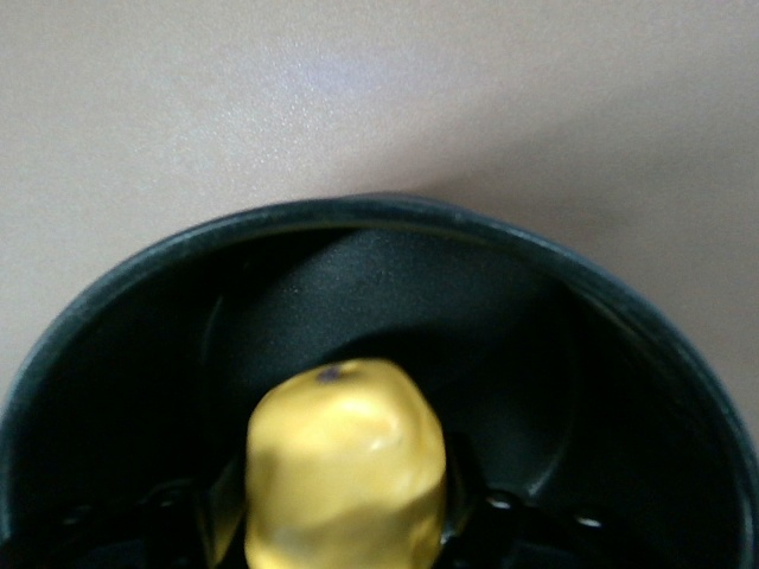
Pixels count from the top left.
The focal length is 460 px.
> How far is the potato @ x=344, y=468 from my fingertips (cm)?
4.3 cm.
